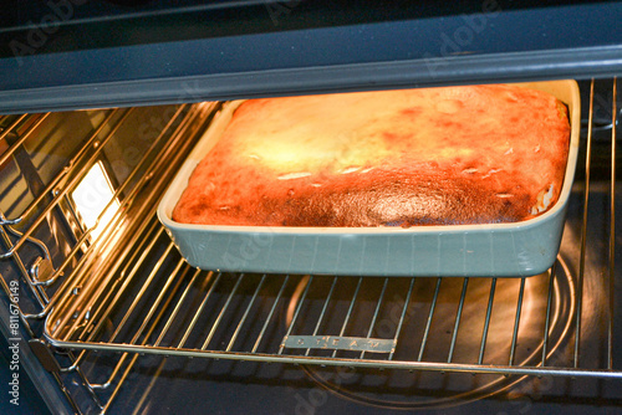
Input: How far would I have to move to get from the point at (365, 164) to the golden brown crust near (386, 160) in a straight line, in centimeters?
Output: 1.8
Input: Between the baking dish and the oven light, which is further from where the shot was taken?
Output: oven light
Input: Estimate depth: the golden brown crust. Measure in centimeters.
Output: 77.4
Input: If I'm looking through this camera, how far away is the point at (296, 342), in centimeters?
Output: 77.0
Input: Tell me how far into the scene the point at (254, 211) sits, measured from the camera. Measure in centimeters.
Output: 78.3
